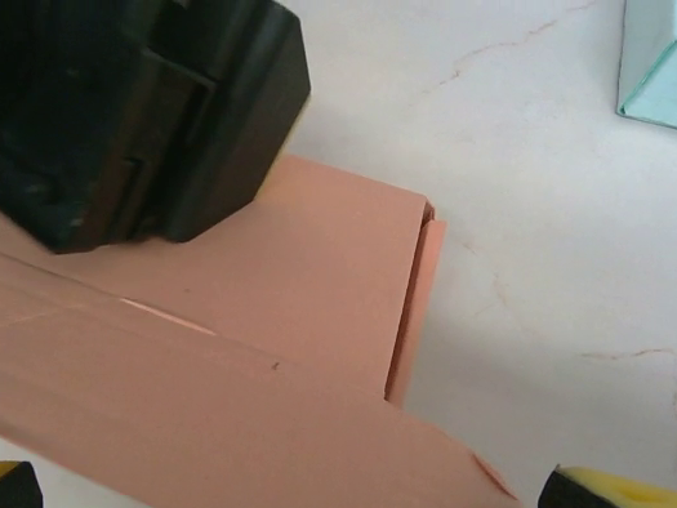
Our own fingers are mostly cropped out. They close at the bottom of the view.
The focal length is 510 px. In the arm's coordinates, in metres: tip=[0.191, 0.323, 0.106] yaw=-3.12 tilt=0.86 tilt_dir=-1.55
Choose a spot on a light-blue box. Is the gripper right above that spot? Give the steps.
Light-blue box: pixel (659, 65)
Spot straight below the gripper: (287, 504)
Gap right in the picture ≈ 0.158 m
Gap up in the picture ≈ 0.175 m
Picture right, in the arm's axes = (cos(yaw), sin(yaw)) = (cos(-3.12), sin(-3.12)) = (-1.000, -0.022)
Picture up, in the arm's axes = (-sin(yaw), cos(yaw)) = (0.022, -1.000)
Move = gap right × picture right + gap up × picture up = 0.158 × (-1.000, -0.022) + 0.175 × (0.022, -1.000) = (-0.154, -0.178) m
New position = tip + move = (0.191, 0.323) + (-0.154, -0.178) = (0.037, 0.145) m
Distance to move = √((-0.154)² + (-0.178)²) = 0.235 m
Lined up (within 0.02 m)? 0.235 ≥ 0.02, so no
